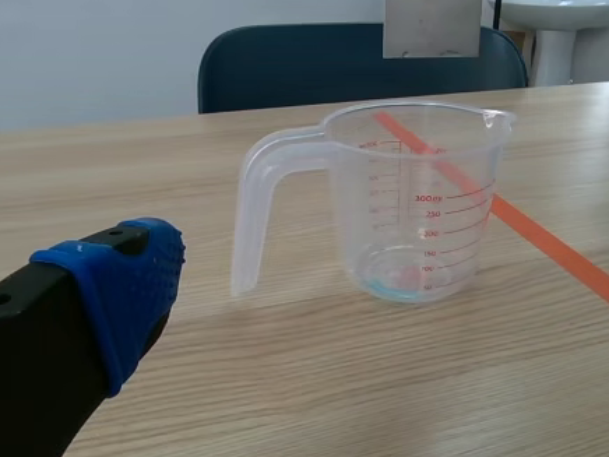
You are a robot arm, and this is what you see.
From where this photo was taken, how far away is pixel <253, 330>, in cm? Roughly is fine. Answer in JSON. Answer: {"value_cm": 27}
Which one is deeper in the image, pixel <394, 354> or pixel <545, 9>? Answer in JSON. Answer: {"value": "pixel <545, 9>"}
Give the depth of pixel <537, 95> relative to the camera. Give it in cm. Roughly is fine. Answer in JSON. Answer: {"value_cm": 68}
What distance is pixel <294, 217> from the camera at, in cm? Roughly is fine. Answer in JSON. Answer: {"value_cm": 39}
